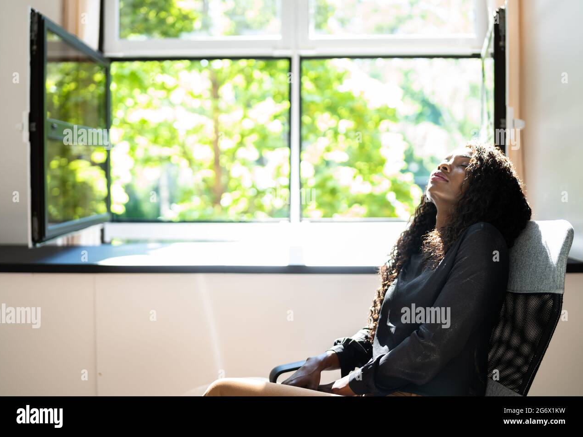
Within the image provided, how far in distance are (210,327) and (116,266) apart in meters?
0.48

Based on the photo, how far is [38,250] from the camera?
103 inches

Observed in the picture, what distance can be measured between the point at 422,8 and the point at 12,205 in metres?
2.59

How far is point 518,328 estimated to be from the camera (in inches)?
53.0

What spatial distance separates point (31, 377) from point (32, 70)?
1328mm

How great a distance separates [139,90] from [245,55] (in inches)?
65.3

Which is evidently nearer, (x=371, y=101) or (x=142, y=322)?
(x=142, y=322)

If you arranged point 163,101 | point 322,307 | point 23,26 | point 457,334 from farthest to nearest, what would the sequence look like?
point 163,101, point 23,26, point 322,307, point 457,334

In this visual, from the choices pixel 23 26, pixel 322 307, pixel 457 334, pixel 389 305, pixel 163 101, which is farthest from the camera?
pixel 163 101

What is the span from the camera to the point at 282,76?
418 cm

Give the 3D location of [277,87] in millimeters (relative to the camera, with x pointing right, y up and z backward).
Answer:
(-115, 1063, -4187)

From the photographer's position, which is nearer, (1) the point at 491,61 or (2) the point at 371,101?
(1) the point at 491,61

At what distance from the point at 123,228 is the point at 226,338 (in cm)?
114

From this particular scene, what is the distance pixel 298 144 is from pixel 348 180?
6.40 ft

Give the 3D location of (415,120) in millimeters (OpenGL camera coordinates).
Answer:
(1044, 820, -4322)

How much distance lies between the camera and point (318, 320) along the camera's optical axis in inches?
86.5

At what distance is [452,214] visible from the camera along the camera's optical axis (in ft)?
4.92

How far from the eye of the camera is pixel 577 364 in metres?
2.13

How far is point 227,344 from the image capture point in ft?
7.27

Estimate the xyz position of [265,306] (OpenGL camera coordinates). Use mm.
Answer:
(-112, -377, -2203)

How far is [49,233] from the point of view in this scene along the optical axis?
2303 mm

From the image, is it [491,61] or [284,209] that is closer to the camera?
[491,61]

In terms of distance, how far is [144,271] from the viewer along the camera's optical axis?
2198 mm
